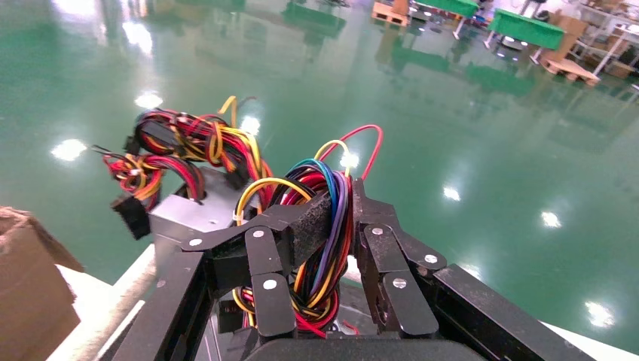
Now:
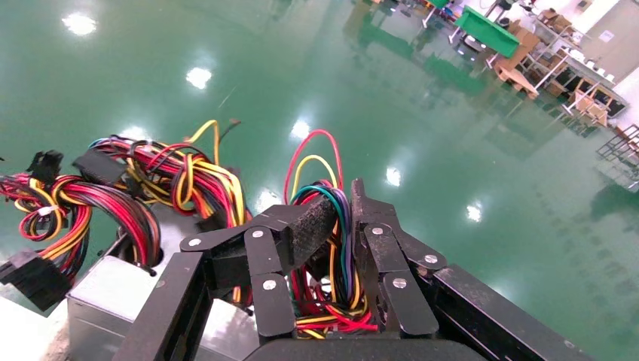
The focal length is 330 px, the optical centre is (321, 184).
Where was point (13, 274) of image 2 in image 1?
[119, 207]
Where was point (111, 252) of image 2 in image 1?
[174, 193]
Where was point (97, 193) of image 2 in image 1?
[164, 158]
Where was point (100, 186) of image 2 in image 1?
[166, 155]
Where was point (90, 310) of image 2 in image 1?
[166, 225]
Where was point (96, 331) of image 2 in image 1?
[169, 245]
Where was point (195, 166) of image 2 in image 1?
[220, 130]
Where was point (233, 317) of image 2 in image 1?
hidden
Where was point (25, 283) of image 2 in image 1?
[126, 214]
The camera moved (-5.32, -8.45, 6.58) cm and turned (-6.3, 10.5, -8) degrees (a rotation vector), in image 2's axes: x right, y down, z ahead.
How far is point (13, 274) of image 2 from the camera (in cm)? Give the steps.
In image 1: (119, 207)
Lens distortion: small
Without the rotation = (119, 207) rotated by (6.3, -10.5, 8) degrees = (25, 134)
Disparity in y = 134 - 274 = -140 px
Pixels from centre = 134 - 184 = -50 px
Depth = (focal length * move down - pixels from centre * move ahead) / disparity = (330 * (-8.45) - (-50) * 6.58) / (-140) = (-2788.5 - (-329)) / (-140) = -2459.5 / (-140) = 17.6 cm
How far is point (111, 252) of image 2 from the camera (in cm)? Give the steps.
In image 1: (174, 193)
Lens distortion: small
Without the rotation = (174, 193) rotated by (6.3, -10.5, 8) degrees = (96, 128)
Disparity in y = 128 - 252 = -124 px
Pixels from centre = 128 - 184 = -56 px
Depth = (focal length * move down - pixels from centre * move ahead) / disparity = (330 * (-8.45) - (-56) * 6.58) / (-124) = (-2788.5 - (-368.48)) / (-124) = -2420.02 / (-124) = 19.5 cm
